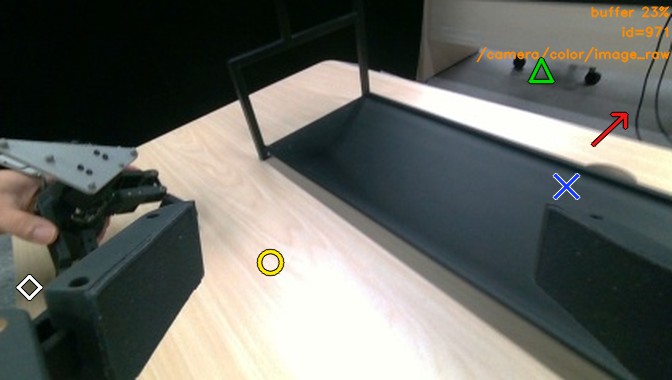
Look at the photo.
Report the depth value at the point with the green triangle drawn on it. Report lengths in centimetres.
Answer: It's roughly 209.0 centimetres from the lens.
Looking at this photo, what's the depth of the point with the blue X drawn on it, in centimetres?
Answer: I'd estimate 33.3 centimetres.
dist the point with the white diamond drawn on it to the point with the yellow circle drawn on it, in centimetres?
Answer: approx 26.8 centimetres
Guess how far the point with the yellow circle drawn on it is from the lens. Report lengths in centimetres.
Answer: That's 31.3 centimetres.
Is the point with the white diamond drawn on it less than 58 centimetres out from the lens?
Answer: yes
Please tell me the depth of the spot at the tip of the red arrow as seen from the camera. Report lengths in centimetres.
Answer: I'd say 161.5 centimetres.
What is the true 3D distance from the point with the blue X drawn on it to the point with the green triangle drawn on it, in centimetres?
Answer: About 216.2 centimetres, straight-line.
